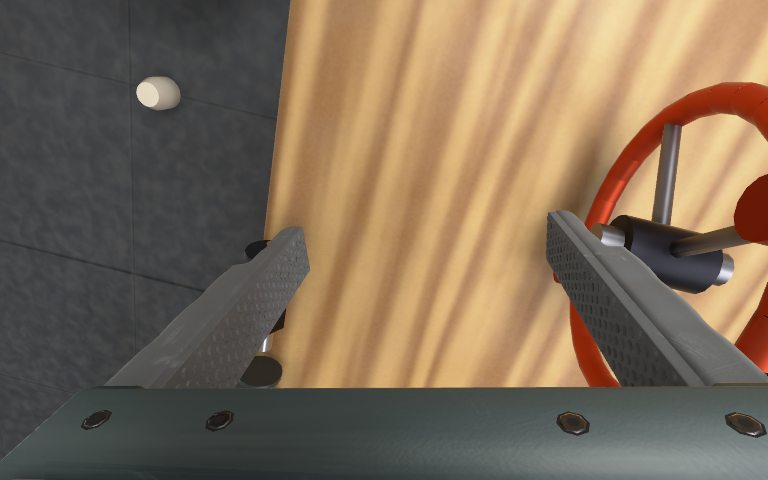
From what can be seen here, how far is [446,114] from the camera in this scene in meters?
0.34

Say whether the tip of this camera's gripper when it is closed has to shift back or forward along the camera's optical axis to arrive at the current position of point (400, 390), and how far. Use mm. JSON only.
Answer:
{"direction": "back", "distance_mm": 131}

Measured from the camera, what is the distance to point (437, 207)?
14.59 inches

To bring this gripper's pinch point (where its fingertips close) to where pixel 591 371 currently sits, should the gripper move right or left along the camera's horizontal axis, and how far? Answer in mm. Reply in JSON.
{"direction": "right", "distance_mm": 117}

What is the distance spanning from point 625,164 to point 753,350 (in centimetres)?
17.2

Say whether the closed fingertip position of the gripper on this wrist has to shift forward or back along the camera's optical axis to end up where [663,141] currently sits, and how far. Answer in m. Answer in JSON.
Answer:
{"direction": "forward", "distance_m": 0.057}

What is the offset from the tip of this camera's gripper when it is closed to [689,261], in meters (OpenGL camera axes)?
(0.149, -0.011, -0.027)

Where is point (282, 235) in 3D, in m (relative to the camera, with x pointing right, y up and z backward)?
(-0.047, 0.002, -0.199)

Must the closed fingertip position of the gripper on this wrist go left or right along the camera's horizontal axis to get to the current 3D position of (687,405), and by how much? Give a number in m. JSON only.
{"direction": "right", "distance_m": 0.029}

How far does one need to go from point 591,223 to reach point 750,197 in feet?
0.54

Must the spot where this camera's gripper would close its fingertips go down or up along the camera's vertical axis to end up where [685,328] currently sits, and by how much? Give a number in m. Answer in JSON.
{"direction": "down", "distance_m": 0.020}

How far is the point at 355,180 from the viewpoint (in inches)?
14.55

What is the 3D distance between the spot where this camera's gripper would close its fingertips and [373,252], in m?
0.19

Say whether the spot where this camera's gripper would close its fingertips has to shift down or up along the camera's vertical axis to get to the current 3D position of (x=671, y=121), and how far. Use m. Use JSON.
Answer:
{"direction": "up", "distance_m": 0.074}

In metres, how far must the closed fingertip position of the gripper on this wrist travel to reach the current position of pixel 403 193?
0.17

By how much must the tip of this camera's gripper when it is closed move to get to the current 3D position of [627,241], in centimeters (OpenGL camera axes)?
(11.8, 0.0, -3.3)

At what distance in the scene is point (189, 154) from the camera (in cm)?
122.4

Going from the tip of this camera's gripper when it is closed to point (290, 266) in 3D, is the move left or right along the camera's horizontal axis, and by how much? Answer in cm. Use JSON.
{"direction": "left", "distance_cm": 6.0}

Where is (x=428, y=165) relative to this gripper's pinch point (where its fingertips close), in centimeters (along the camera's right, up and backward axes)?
(1.9, 6.4, -15.0)

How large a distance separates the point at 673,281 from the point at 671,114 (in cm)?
10.2
